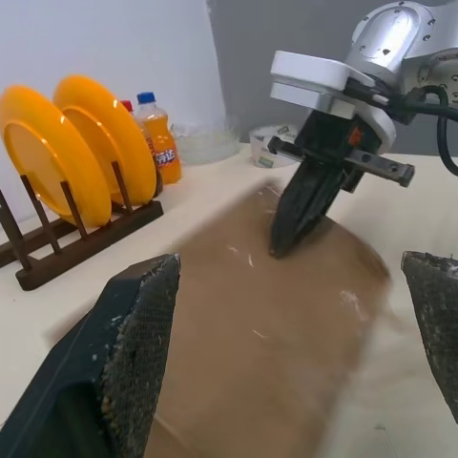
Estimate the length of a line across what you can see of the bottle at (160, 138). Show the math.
Actual span ≈ 15.6 cm
Endpoints: (141, 93), (178, 179)
Span in the image = √((178 - 141)² + (179 - 93)²) = 94 px
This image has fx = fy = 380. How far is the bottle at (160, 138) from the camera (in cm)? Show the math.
Depth = focal length · actual span / span in the image = 380 · 15.6 / 94 = 63.1 cm
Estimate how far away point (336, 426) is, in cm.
22.3
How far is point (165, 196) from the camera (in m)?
0.62
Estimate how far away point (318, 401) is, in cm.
23.1
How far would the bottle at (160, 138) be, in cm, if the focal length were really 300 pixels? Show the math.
Depth = focal length · actual span / span in the image = 300 · 15.6 / 94 = 49.8 cm
